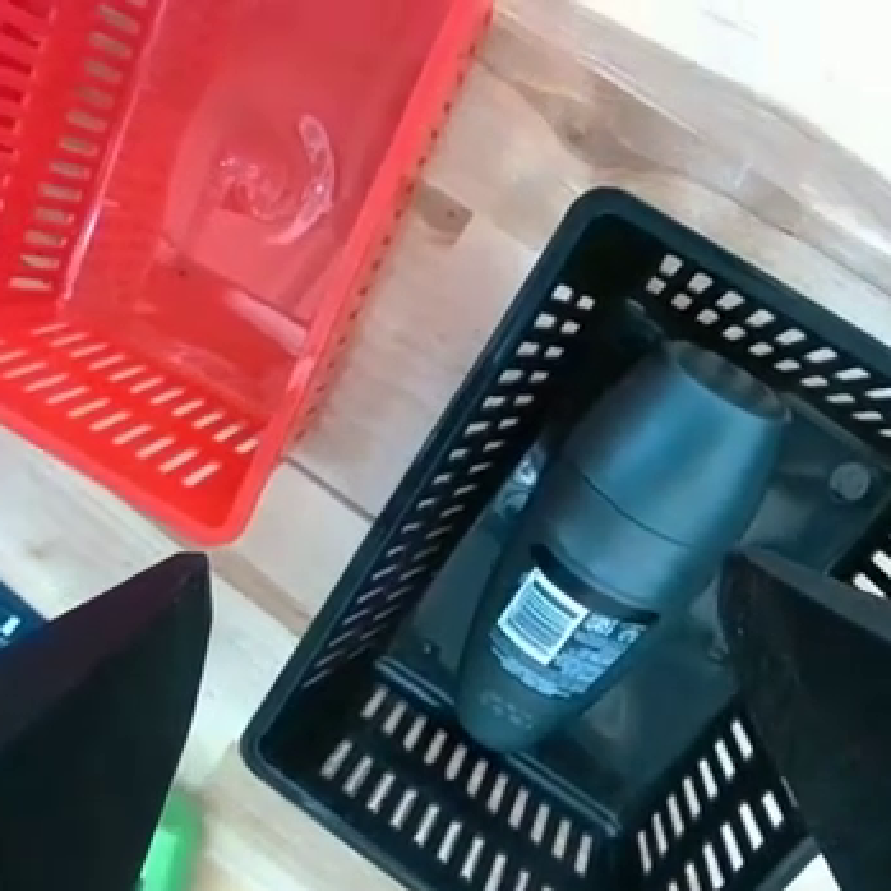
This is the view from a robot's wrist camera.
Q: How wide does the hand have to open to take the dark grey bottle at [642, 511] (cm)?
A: about 4.1 cm
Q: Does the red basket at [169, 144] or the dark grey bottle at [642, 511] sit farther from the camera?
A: the red basket
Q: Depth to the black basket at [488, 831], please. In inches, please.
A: about 8.4 in
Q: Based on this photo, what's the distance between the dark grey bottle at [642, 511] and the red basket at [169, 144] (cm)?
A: about 16.5 cm
